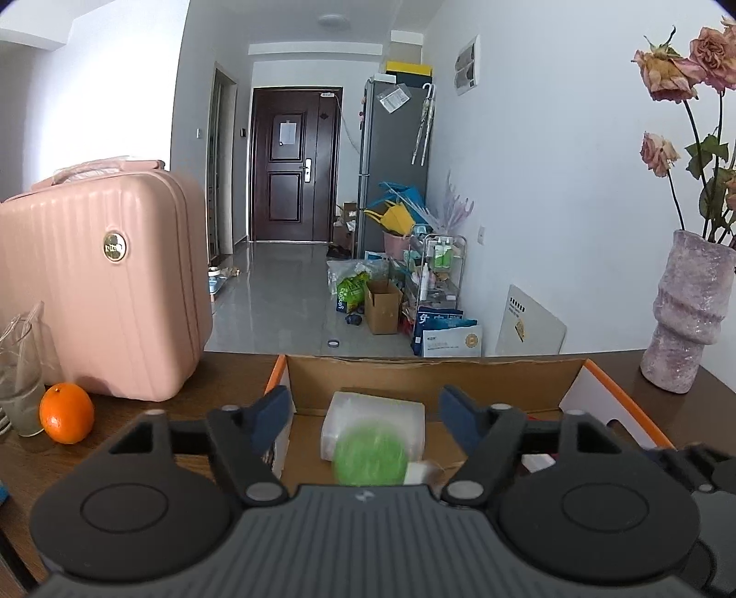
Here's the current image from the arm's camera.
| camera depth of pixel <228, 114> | 3.199 m |
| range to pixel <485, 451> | 0.074 m |
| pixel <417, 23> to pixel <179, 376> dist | 3.577 m |
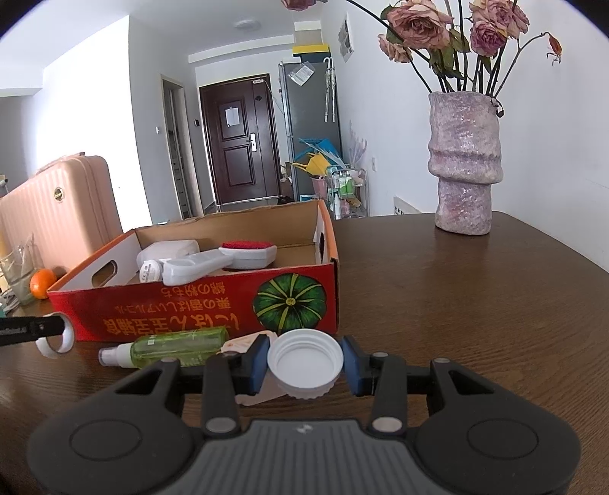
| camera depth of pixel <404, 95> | 1.017 m |
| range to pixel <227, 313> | 0.231 m |
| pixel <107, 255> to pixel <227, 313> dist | 0.270 m |
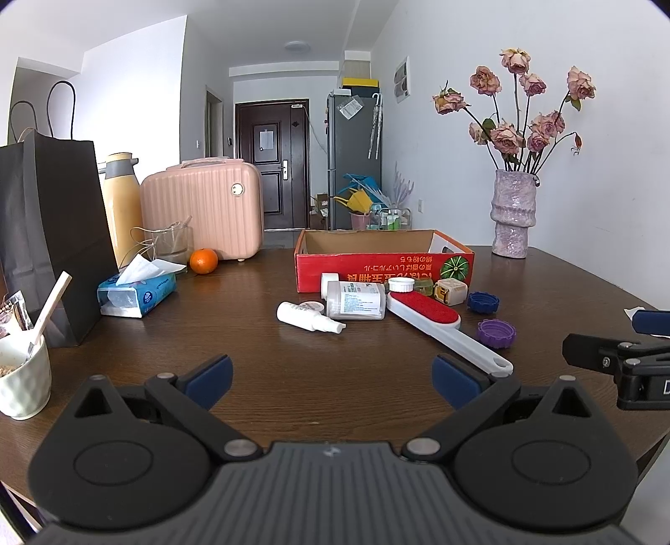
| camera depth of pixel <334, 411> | 0.279 m |
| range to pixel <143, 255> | 0.679 m |
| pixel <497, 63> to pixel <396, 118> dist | 1.615 m |
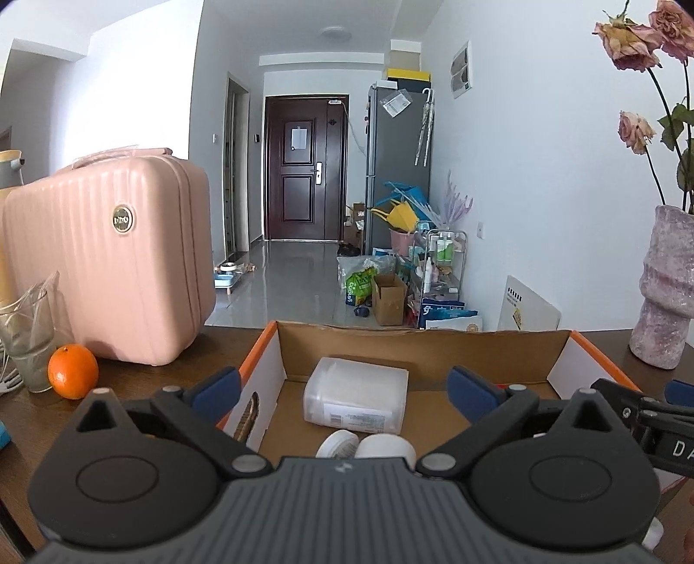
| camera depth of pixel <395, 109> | 2.500 m |
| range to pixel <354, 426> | 0.248 m |
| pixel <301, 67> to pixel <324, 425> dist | 4.707 m |
